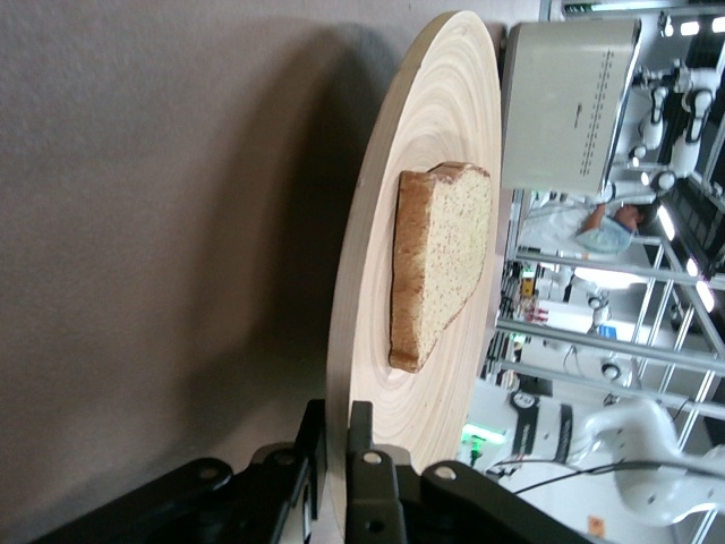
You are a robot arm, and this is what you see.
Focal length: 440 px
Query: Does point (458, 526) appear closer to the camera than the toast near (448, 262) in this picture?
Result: Yes.
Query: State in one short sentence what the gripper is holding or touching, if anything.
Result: The gripper is gripping the edge of the round wooden plate.
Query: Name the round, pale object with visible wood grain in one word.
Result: Plate
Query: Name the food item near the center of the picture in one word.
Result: Bread
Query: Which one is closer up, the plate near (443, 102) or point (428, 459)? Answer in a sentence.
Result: Weighing the plate near (443, 102) against point (428, 459) for camera distance, the nearer is the plate near (443, 102).
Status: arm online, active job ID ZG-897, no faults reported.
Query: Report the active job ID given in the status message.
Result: ZG-897
